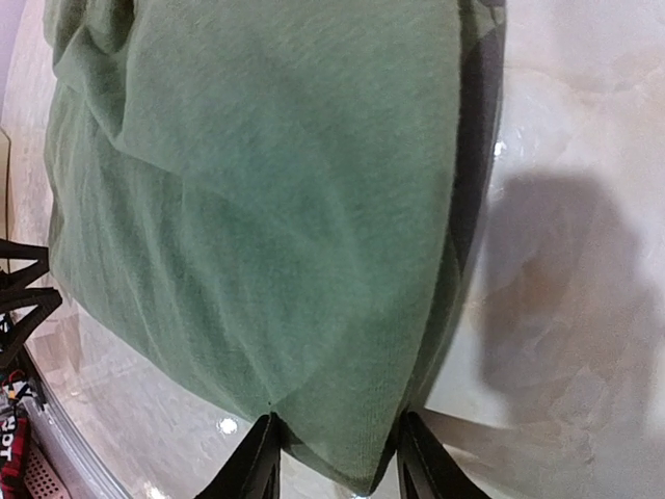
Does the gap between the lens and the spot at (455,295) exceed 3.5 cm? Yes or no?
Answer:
yes
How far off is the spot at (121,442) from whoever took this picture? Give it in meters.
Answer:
0.213 m
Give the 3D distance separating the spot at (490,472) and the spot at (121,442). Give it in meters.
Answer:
0.263 m
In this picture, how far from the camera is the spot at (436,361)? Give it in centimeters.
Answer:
8.9 cm
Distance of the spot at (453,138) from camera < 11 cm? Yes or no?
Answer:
yes
